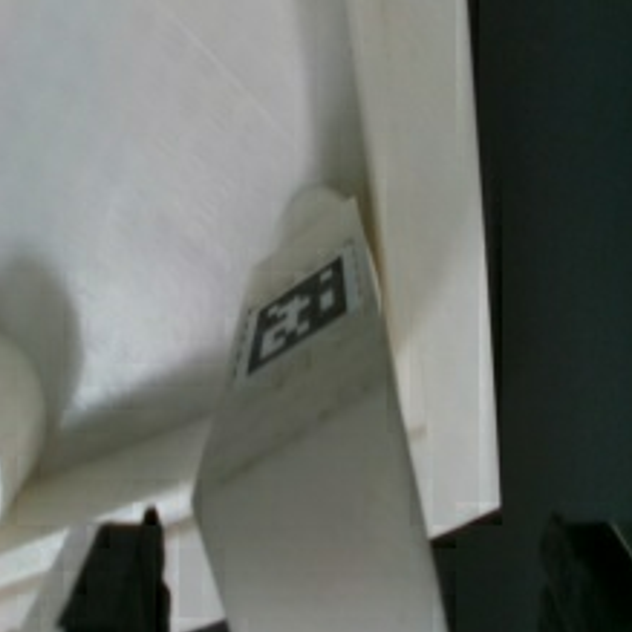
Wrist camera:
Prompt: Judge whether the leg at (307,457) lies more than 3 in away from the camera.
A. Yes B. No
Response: B

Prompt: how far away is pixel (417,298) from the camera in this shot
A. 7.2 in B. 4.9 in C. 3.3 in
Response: B

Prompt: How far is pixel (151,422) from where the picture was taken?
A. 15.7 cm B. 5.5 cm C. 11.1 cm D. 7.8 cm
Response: A

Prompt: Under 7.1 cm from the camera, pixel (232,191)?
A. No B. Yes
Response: A

